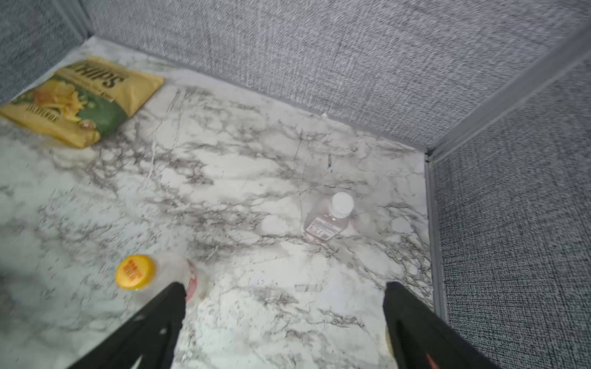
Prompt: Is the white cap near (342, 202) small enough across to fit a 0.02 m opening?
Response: No.

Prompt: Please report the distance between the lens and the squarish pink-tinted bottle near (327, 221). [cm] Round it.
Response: Depth: 38 cm.

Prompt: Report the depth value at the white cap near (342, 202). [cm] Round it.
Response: 36 cm from the camera.

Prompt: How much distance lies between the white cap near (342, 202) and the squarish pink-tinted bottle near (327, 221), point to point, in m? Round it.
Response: 0.05 m

